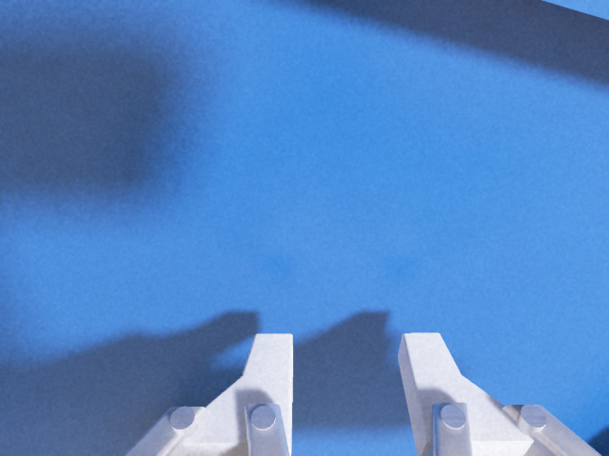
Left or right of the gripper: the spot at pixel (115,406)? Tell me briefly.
My answer: left.
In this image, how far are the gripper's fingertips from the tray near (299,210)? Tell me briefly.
approx 35 millimetres
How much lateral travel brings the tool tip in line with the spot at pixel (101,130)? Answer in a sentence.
That's 49 millimetres left.
